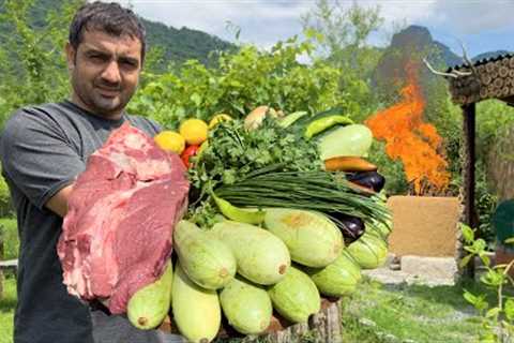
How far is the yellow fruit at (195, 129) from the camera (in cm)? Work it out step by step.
Edge pixels: (178, 130), (208, 130)
Real span ~ 8.4 cm
Apparent span = 208 - 178 = 30 px
Focal length ~ 720 px
Distance from the camera = focal length * real span / apparent span = 720 * 8.4 / 30 = 201.6 cm
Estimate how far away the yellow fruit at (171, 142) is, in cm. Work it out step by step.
Edge pixels: (154, 136), (185, 147)
Real span ~ 8.8 cm
Apparent span = sqrt((185 - 154)**2 + (147 - 136)**2) = 33 px
Distance from the camera = focal length * real span / apparent span = 720 * 8.8 / 33 = 192.0 cm
